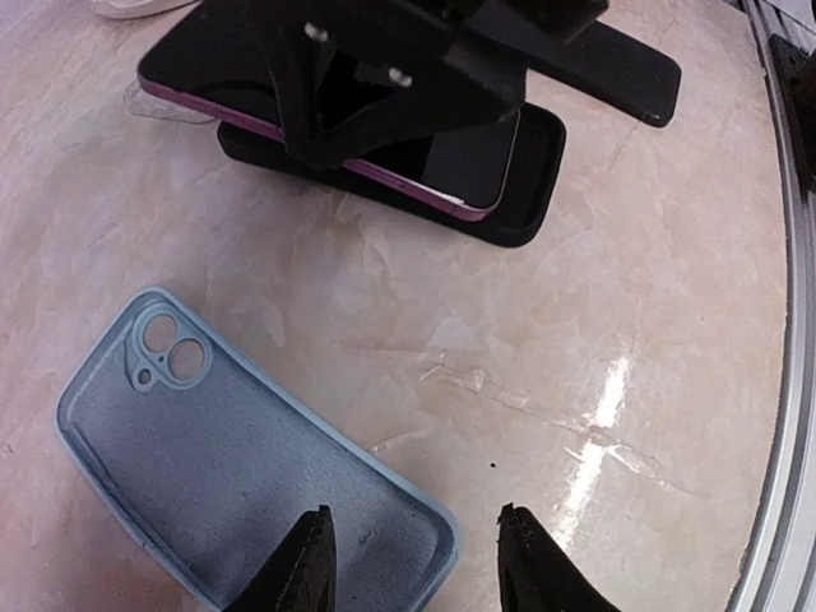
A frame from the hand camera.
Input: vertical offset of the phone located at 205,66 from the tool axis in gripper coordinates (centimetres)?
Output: up 10
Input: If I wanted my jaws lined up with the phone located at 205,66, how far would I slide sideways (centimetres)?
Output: left 7
